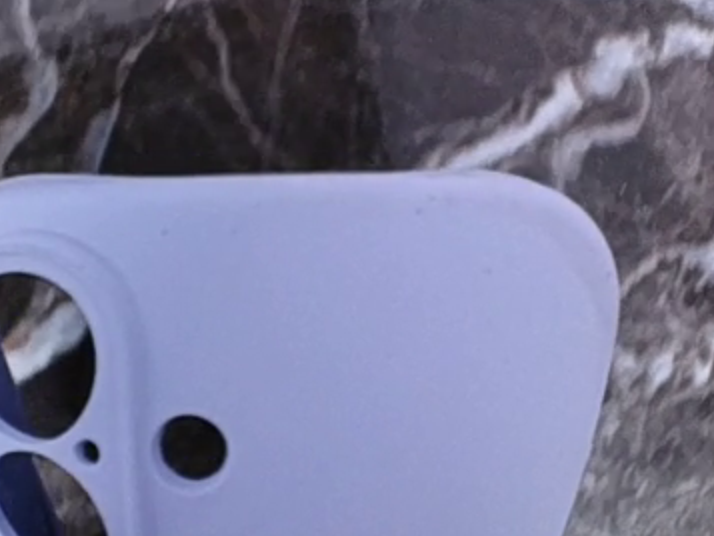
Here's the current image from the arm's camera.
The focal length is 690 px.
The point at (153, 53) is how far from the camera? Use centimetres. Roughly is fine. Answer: 8 cm.
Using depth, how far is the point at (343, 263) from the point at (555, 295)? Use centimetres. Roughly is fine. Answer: 2 cm.
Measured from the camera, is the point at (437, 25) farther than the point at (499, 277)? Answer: Yes.
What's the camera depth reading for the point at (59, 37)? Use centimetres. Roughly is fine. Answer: 8 cm.
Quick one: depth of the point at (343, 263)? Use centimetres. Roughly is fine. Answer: 6 cm.
